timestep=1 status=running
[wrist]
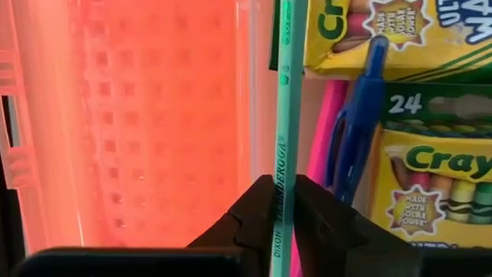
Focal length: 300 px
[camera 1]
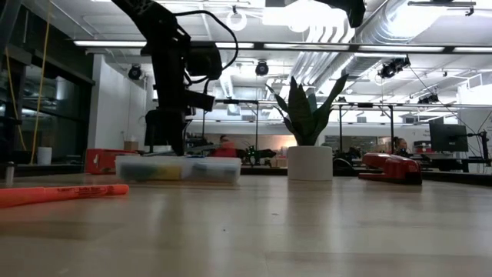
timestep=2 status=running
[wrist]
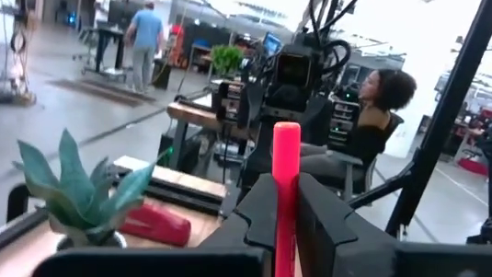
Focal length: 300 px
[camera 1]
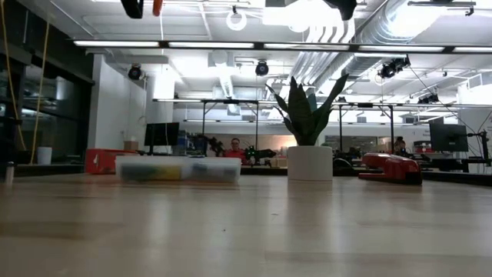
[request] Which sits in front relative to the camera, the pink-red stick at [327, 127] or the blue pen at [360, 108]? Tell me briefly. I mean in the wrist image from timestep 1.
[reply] Closer: the blue pen
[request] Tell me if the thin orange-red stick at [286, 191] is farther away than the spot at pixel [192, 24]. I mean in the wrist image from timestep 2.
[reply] Nope
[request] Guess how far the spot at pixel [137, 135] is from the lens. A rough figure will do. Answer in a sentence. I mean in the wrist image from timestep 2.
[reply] It's 3576 mm away.
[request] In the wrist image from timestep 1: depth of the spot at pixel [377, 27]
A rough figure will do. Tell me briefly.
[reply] 98 mm.
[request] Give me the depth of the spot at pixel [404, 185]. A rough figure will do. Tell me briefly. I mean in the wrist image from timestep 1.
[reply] About 104 mm.
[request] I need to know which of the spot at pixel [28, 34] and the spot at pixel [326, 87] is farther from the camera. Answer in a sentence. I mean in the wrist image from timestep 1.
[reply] The spot at pixel [28, 34] is deeper.
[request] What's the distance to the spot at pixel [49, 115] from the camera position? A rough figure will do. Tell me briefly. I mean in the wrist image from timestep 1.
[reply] 181 mm.
